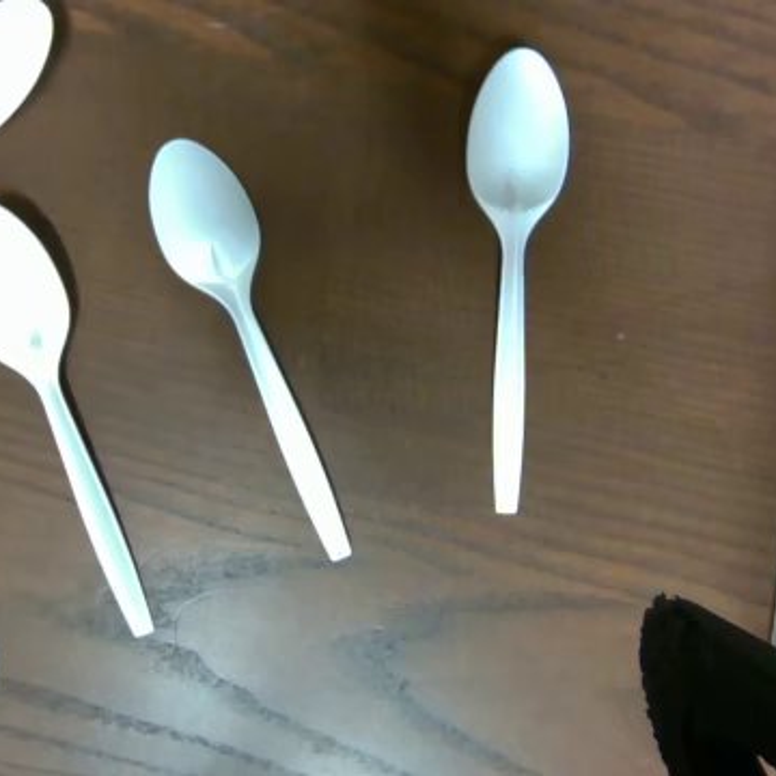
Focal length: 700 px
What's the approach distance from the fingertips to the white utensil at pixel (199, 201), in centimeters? 19.2 centimeters
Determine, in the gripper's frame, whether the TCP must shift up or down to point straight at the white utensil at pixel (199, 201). Up
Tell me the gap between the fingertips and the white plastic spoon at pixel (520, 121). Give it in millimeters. 220 millimeters
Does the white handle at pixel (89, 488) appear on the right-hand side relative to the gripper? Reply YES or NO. NO
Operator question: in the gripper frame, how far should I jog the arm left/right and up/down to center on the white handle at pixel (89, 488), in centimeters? Left: 8.1 centimeters, down: 7.6 centimeters
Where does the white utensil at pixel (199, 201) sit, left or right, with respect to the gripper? Left
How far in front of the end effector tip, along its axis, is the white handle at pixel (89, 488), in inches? 5.8 inches
